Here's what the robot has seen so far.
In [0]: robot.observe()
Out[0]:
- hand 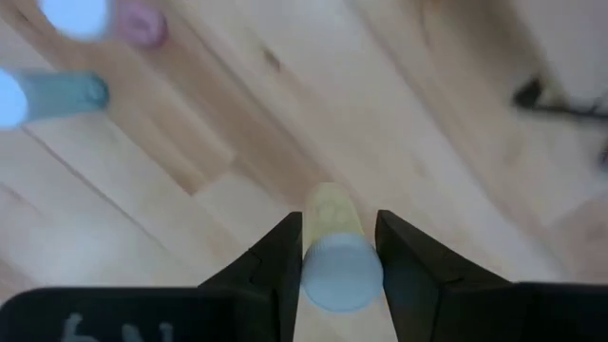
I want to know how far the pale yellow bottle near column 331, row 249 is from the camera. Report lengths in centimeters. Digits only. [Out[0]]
8.9
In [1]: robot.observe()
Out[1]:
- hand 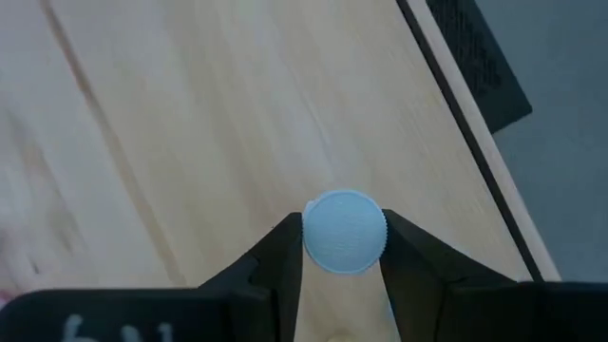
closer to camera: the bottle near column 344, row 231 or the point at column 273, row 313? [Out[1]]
point at column 273, row 313
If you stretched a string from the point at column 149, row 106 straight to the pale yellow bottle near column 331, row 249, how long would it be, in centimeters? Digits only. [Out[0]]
16.1
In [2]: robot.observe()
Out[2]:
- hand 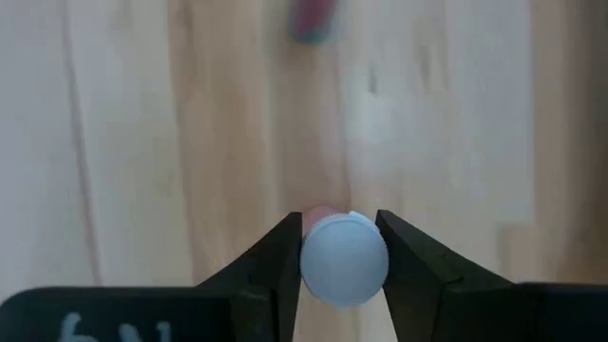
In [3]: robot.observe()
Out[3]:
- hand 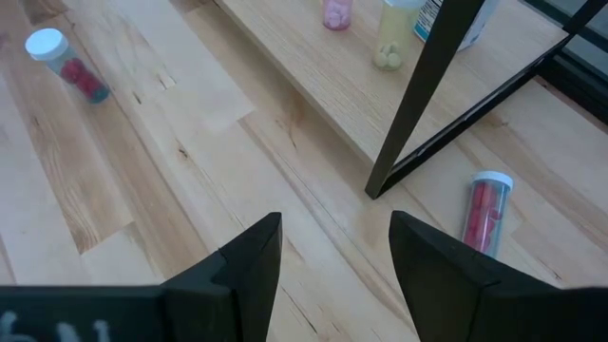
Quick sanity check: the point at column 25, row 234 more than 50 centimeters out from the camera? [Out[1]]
No.
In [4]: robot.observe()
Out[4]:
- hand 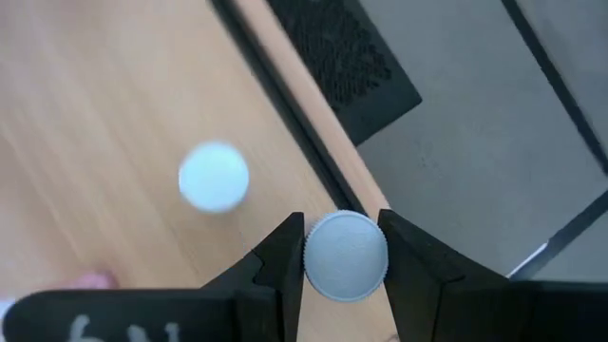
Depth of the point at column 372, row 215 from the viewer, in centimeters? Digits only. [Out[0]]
21.8
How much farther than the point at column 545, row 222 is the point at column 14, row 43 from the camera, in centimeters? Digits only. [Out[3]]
8.5
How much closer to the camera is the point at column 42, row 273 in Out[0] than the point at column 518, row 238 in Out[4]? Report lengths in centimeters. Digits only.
100.8
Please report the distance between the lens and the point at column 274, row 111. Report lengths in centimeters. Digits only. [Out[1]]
18.9
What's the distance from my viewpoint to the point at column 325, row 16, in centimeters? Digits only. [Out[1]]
19.3
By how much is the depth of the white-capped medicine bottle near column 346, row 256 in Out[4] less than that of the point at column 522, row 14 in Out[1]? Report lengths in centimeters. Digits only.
102.7
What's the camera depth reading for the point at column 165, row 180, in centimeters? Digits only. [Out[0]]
20.7
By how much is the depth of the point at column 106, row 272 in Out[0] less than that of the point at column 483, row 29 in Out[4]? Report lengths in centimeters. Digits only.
105.8
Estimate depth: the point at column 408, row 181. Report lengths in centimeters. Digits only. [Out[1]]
19.2
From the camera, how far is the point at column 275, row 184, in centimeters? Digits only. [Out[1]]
18.7
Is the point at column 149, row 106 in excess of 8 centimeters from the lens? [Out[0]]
Yes.
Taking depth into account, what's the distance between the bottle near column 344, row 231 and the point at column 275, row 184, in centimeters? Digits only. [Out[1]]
9.9
